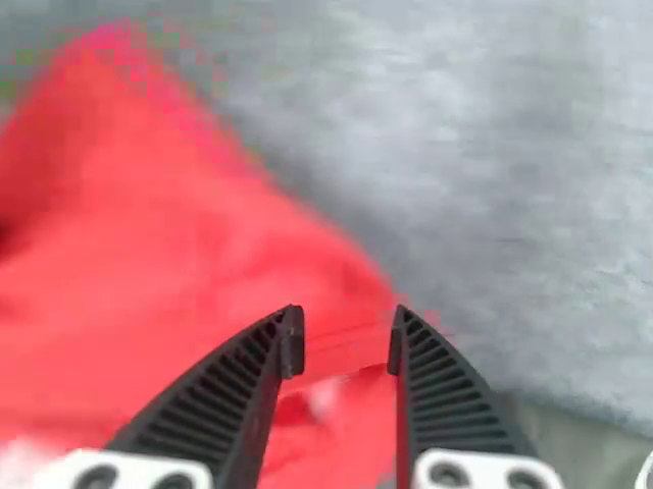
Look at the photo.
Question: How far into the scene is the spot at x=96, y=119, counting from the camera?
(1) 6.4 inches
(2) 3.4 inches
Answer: (1) 6.4 inches

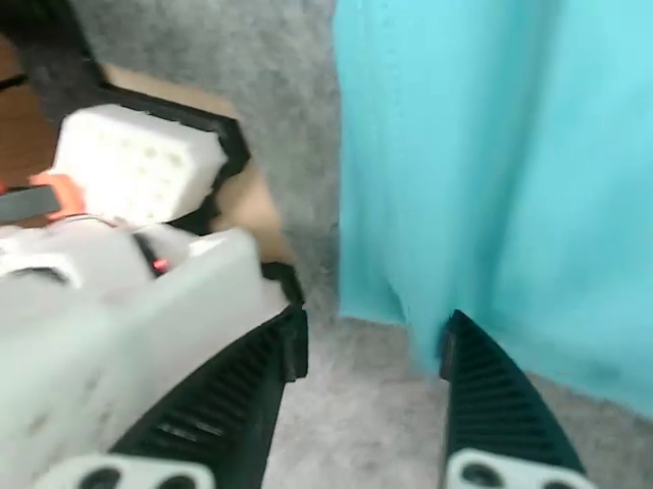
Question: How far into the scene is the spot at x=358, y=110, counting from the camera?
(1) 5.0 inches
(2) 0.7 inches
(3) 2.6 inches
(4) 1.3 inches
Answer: (1) 5.0 inches

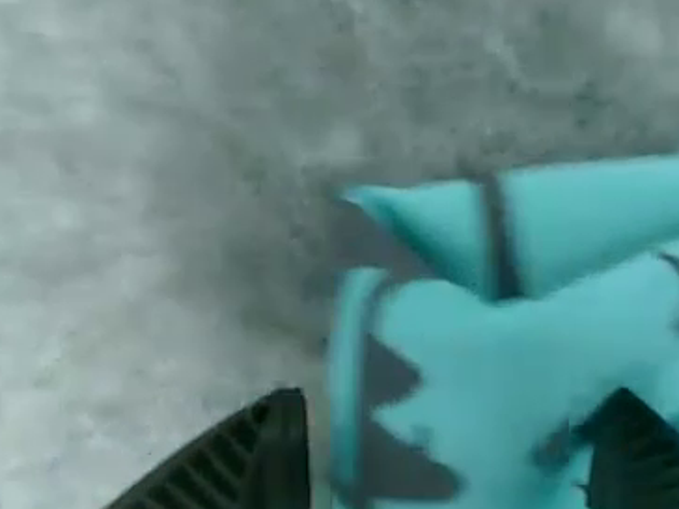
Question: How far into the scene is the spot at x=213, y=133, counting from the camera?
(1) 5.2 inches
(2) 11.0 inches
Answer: (1) 5.2 inches

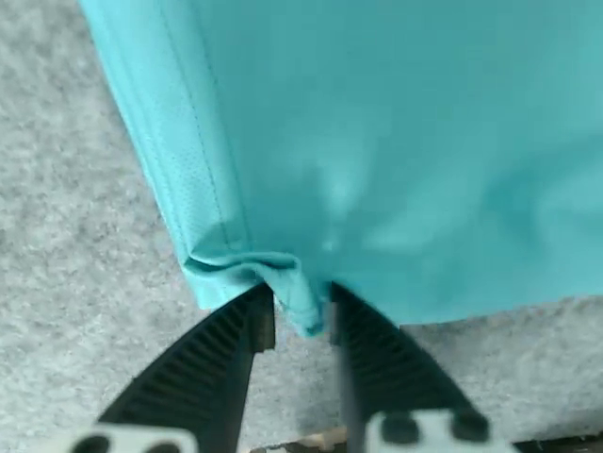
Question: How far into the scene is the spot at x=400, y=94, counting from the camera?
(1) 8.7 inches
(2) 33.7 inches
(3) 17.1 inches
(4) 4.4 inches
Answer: (4) 4.4 inches

